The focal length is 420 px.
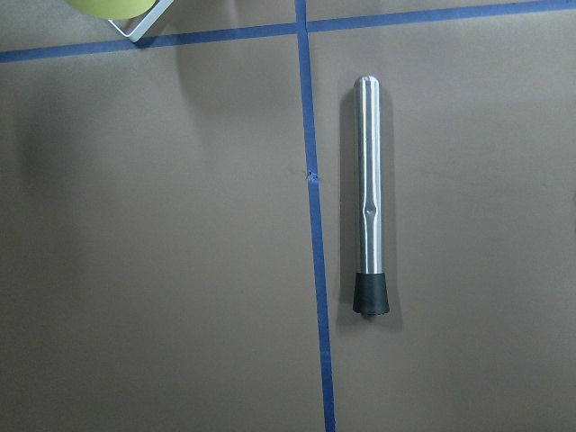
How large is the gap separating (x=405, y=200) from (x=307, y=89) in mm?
134

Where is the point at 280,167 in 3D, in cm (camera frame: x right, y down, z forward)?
(-0.7, -4.6, 38.3)

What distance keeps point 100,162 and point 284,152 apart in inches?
6.77

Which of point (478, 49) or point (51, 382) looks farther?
point (51, 382)

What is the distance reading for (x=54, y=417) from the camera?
40.4 cm

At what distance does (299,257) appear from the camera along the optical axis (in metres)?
0.386

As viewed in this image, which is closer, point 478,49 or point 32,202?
point 478,49

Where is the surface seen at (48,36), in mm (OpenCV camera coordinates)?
(-222, -168, 385)

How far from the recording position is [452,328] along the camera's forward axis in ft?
1.260

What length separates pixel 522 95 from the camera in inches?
14.58

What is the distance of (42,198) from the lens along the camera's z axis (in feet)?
1.290

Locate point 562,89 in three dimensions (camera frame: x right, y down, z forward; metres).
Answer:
(0.243, -0.114, 0.368)

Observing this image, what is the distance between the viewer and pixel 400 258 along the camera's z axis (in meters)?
0.383

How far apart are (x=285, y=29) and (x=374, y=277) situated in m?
0.235

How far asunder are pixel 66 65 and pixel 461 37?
14.15 inches

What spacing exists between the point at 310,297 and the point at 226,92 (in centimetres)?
20.4

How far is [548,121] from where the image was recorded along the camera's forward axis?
1.216ft

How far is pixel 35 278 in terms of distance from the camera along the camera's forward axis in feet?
1.304

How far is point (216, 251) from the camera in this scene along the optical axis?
1.278ft

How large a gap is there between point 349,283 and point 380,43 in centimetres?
21.8
